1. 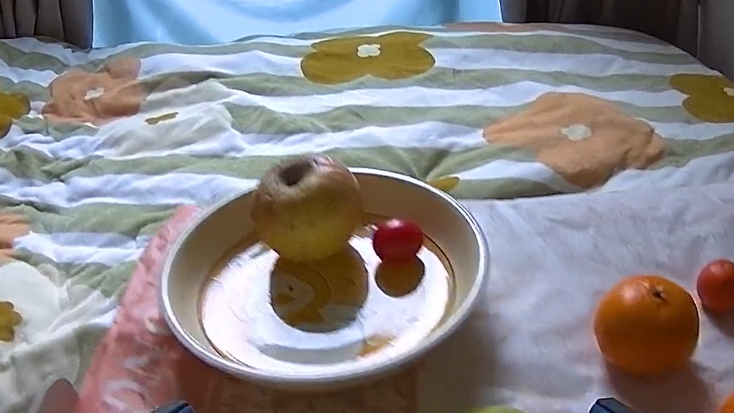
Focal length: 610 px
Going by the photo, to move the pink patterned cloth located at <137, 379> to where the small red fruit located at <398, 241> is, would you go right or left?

right

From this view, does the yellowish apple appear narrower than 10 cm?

Yep

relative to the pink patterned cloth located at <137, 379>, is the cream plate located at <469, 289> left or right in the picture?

right

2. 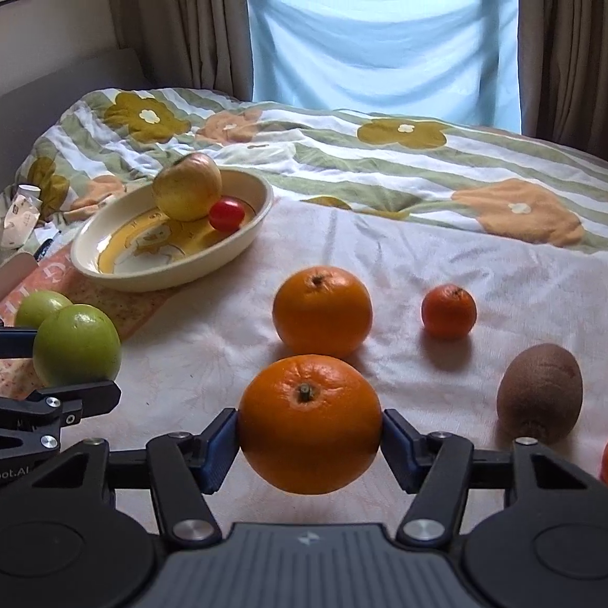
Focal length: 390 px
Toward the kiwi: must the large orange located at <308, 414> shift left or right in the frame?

right

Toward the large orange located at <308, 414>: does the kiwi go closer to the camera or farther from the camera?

closer

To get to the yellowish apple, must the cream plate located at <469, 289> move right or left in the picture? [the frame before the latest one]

left

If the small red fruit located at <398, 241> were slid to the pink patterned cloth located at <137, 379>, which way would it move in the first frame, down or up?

down

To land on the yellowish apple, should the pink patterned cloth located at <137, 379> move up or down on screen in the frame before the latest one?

up

